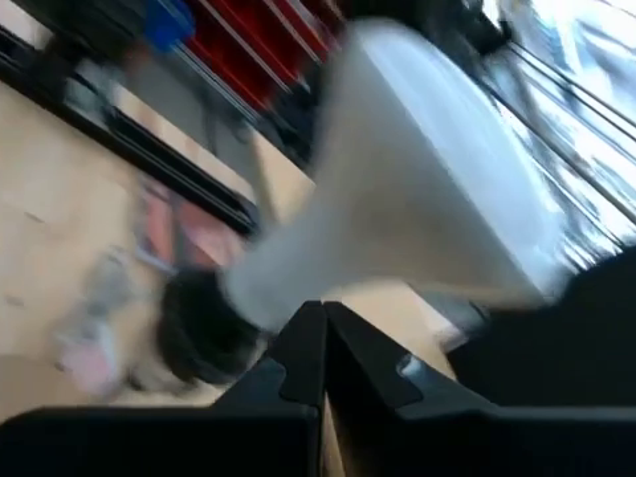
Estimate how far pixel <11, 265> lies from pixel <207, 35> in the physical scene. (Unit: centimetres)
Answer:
289.8 cm.
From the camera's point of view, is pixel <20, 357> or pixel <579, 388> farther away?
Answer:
Pixel <579, 388>.
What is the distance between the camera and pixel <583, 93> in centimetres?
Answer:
411.7 cm.
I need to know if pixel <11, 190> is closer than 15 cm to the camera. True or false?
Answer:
False.
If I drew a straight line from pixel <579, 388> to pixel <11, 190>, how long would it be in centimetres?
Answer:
118.9 cm.
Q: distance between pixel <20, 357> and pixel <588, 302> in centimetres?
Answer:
122.2 cm.
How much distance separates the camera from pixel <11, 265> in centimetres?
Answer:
32.0 cm.
